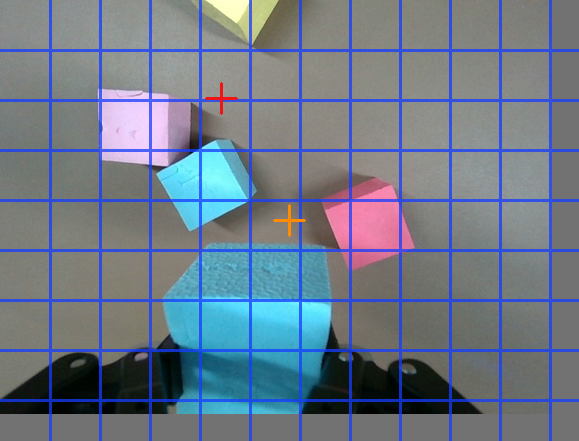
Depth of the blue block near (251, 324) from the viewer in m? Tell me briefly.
It's roughly 0.118 metres from the lens.
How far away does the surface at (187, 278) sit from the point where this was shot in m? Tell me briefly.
Roughly 0.132 metres from the viewpoint.
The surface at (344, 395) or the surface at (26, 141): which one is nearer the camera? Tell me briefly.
The surface at (344, 395) sits closer.
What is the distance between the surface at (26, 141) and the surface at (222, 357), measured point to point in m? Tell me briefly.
Around 0.364 metres.
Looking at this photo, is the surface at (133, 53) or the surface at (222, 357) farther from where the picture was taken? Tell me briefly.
the surface at (133, 53)
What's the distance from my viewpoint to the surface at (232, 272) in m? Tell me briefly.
Roughly 0.135 metres.
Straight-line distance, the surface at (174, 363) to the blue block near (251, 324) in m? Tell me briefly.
Approximately 0.034 metres.
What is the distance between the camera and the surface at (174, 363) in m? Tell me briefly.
I'd say 0.123 metres.
